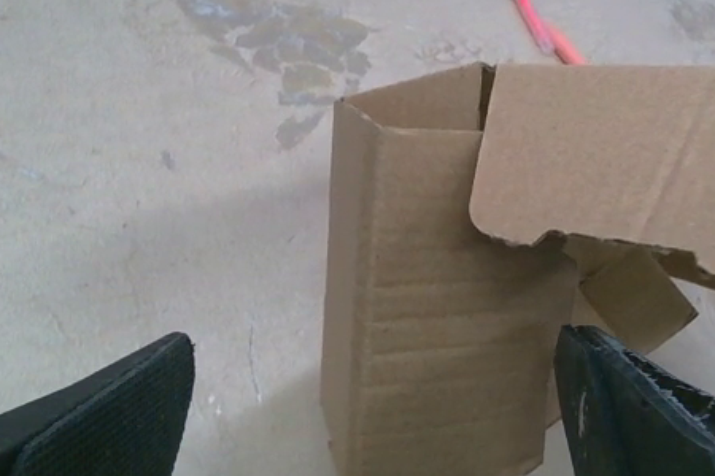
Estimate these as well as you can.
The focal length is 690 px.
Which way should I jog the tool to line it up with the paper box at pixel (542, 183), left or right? Going by the photo, right.
